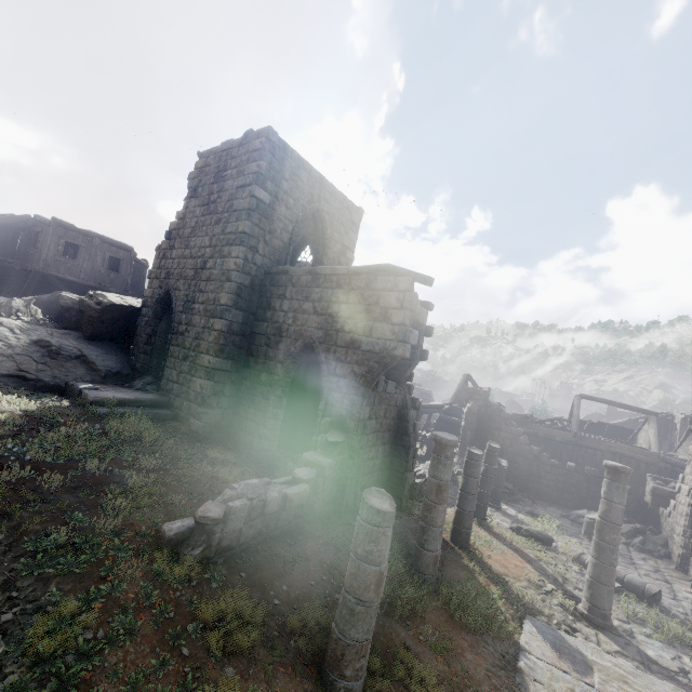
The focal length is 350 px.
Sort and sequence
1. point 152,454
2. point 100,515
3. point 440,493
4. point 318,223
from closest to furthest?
point 100,515 → point 440,493 → point 152,454 → point 318,223

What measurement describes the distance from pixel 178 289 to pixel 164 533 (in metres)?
9.84

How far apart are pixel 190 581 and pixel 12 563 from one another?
89.7 inches

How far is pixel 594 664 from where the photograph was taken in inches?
263

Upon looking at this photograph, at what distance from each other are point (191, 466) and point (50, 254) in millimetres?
18804

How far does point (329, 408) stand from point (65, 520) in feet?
19.1

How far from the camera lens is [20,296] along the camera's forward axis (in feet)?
64.5

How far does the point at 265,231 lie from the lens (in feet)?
39.4

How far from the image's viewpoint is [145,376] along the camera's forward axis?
45.2 feet

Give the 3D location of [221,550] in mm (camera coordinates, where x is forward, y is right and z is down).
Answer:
(5906, -2132, 3498)

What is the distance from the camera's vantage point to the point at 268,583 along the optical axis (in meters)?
5.95

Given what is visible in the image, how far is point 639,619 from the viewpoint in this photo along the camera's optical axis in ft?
30.6

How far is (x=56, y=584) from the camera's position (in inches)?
177

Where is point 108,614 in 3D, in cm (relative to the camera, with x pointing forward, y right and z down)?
(439, -301, 341)

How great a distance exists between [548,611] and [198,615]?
27.7 ft

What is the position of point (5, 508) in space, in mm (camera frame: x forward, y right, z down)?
(5305, -5214, 2495)

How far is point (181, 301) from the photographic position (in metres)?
12.9

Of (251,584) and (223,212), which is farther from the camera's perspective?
(223,212)

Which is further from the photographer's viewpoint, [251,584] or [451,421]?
[451,421]

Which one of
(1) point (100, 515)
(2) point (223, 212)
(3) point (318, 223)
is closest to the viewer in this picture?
(1) point (100, 515)

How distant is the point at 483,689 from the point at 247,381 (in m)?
9.40

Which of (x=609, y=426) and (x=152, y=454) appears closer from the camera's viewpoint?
(x=152, y=454)

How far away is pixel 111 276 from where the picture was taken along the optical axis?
22312 millimetres
